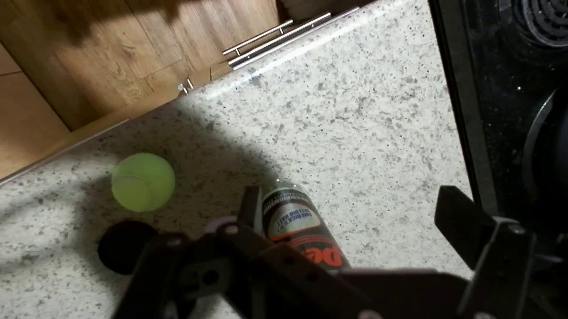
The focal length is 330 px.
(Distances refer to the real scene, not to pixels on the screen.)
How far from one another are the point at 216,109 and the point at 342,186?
21.0 centimetres

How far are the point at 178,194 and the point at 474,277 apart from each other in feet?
1.28

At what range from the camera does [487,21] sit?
38.8cm

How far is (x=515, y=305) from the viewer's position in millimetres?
73

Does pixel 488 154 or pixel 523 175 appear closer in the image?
pixel 488 154

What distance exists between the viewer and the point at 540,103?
1.481 feet

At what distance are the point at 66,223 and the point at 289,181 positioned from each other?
28.6 centimetres

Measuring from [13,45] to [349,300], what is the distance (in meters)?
1.38

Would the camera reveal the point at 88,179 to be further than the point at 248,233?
Yes

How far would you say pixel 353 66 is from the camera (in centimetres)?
41.9

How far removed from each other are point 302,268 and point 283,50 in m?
0.34

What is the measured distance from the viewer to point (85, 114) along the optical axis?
1.17 m

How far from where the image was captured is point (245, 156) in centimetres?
42.8

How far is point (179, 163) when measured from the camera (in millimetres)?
412

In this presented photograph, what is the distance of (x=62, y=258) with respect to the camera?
41.8 centimetres

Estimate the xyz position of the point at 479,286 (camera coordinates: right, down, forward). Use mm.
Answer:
(47, 31, 80)

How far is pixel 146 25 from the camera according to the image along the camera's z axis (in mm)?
1123

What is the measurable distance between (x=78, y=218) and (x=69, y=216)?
0.01 metres

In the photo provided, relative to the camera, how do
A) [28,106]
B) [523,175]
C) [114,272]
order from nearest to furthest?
1. [114,272]
2. [523,175]
3. [28,106]

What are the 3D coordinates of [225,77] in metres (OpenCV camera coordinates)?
(-0.073, -0.099, 0.390)

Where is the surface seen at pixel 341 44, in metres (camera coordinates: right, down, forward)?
(0.069, -0.144, 0.405)

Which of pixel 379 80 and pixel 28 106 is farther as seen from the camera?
pixel 28 106

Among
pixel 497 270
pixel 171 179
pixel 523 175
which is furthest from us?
pixel 523 175
